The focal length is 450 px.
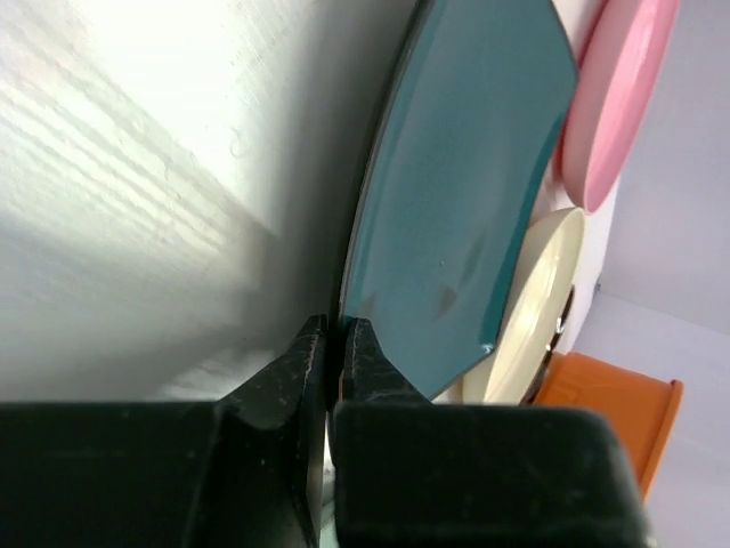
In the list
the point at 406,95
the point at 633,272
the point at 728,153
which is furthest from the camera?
the point at 633,272

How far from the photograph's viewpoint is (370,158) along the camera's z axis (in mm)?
119

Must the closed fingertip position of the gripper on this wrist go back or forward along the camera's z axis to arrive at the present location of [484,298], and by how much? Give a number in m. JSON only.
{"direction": "forward", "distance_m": 0.088}

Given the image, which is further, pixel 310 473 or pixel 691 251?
pixel 691 251

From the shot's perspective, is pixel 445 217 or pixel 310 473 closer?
pixel 310 473

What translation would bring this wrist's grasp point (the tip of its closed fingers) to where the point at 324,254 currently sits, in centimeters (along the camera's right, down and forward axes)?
(-0.6, -2.5, 0.5)

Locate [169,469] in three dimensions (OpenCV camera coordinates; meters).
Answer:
(-0.014, 0.014, 0.033)

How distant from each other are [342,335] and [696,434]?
106.6 cm

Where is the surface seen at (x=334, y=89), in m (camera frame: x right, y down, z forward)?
(-0.006, -0.056, 0.131)

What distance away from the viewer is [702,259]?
2.532 feet

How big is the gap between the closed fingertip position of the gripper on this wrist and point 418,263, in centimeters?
3.9

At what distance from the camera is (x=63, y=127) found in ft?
0.267

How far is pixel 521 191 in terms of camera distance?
232 mm

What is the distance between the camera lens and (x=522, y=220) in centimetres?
24.8

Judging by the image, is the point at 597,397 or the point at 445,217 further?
the point at 597,397

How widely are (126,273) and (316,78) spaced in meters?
0.072

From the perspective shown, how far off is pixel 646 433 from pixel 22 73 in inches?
26.29

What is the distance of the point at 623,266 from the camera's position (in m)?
0.916

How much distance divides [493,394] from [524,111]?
0.872 ft

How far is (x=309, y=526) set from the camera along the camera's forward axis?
8.8cm

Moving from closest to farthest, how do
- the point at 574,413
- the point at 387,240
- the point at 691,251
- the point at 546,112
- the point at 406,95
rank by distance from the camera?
1. the point at 574,413
2. the point at 406,95
3. the point at 387,240
4. the point at 546,112
5. the point at 691,251

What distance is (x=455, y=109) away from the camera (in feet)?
0.492

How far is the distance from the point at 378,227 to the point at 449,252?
0.061 m

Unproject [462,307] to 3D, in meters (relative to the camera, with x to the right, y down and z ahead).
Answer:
(0.051, 0.014, 0.217)

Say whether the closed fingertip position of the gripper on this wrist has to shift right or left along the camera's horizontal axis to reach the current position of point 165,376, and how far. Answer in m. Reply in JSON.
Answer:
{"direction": "left", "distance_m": 0.045}

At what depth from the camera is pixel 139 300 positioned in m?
0.106

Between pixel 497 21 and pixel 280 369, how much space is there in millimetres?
137
